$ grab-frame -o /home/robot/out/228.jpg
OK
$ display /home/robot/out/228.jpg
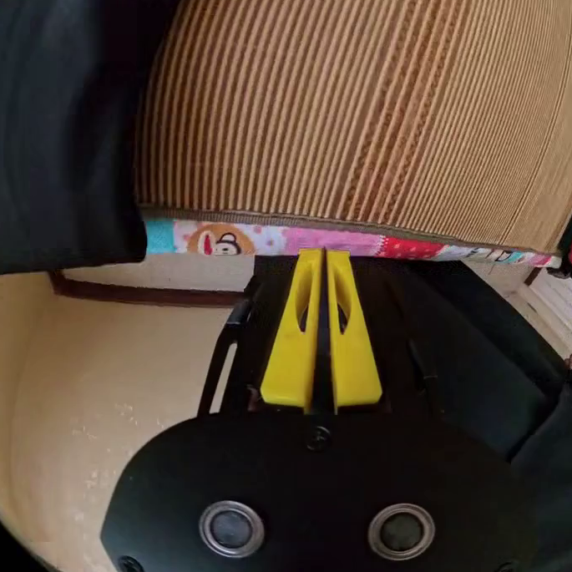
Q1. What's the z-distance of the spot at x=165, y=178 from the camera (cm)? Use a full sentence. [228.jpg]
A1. The camera's distance to the spot at x=165, y=178 comes out to 18.7 cm.

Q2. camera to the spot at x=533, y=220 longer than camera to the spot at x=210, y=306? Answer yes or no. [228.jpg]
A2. No.

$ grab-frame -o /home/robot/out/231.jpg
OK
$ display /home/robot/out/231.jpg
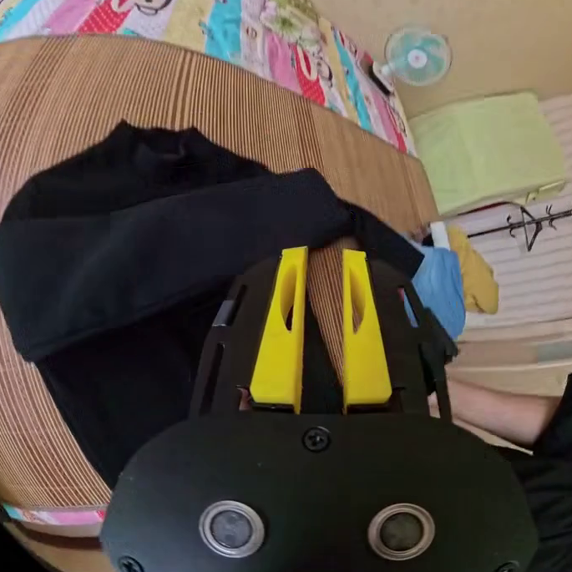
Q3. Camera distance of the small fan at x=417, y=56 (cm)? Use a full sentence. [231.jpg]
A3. Along the camera's viewing axis, the small fan at x=417, y=56 is 68.6 cm out.

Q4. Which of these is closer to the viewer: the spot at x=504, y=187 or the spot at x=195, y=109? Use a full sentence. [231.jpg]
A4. Measured from the camera, the closer of the spot at x=504, y=187 and the spot at x=195, y=109 is the spot at x=195, y=109.

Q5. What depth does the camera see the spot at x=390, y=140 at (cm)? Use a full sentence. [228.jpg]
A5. From the lens, the spot at x=390, y=140 is about 18.9 cm away.

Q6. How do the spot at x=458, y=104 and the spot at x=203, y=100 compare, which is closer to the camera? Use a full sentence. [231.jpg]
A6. Of the two, the spot at x=458, y=104 and the spot at x=203, y=100, the one nearest the camera is the spot at x=203, y=100.

